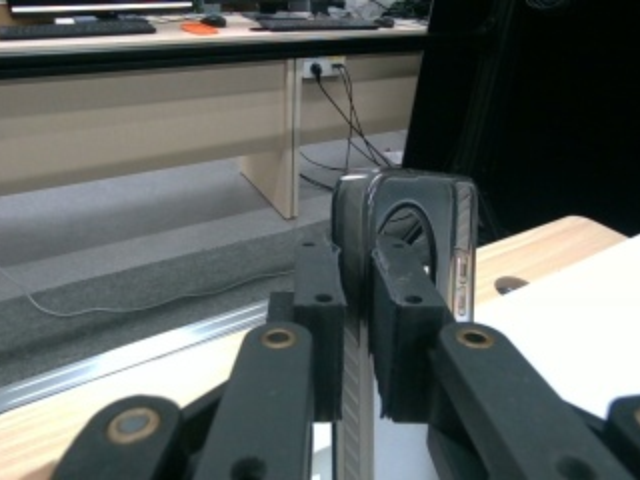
- How much distance separates the camera from the spot at (3, 221)? (in meters) Round it.
- 1.8 metres
- What is the depth value of the spot at (157, 225)? (in meters) Round it.
- 1.8 metres
- Range to the spot at (533, 355)? (in meters) Round it.
- 0.4 metres
- does the camera sit more than 2 metres from the spot at (611, 177)
Reply YES or NO.
- NO
- The spot at (611, 177) is how far from the spot at (153, 249)? (in meters) Round it.
- 1.5 metres
